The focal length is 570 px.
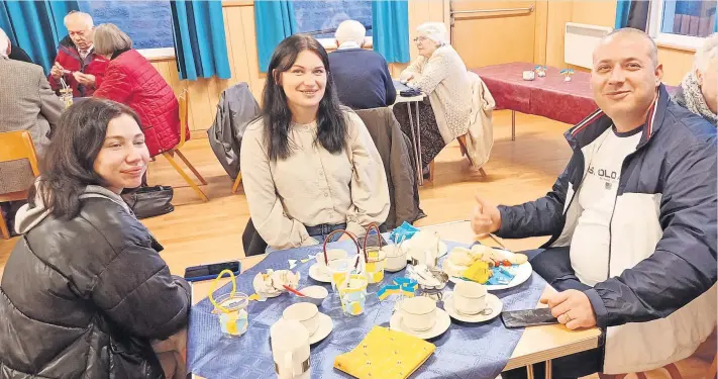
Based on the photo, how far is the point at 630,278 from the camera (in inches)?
52.2

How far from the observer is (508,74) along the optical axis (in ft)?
15.4

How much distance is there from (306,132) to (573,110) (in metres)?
2.41

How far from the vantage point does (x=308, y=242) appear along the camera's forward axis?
201cm

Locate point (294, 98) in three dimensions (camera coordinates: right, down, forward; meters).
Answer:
(-0.22, -0.32, 1.98)

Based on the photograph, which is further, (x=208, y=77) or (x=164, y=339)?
(x=208, y=77)

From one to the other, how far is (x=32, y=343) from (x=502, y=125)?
16.7ft

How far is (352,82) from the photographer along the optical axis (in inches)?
138

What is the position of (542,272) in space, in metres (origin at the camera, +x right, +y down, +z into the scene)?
(0.58, 0.26, 1.81)

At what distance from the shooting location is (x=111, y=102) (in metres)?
1.52

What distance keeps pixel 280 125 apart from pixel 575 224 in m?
1.04

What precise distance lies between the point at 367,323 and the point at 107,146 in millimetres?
802

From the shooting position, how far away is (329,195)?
2064 mm

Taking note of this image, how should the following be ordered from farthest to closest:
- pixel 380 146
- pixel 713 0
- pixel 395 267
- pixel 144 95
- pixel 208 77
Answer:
pixel 208 77 > pixel 713 0 > pixel 144 95 > pixel 380 146 > pixel 395 267

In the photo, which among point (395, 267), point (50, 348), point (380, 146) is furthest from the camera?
point (380, 146)

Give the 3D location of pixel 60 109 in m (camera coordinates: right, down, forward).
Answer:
(-1.94, -0.52, 3.70)

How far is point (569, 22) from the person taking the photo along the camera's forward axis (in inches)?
246

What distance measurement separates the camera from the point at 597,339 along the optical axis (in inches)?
48.8

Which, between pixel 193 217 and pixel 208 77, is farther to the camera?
pixel 208 77

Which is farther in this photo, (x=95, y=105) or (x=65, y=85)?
(x=65, y=85)

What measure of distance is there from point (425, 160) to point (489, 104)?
24.5 inches

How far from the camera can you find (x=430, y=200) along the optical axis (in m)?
3.91

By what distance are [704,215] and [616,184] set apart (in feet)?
0.96
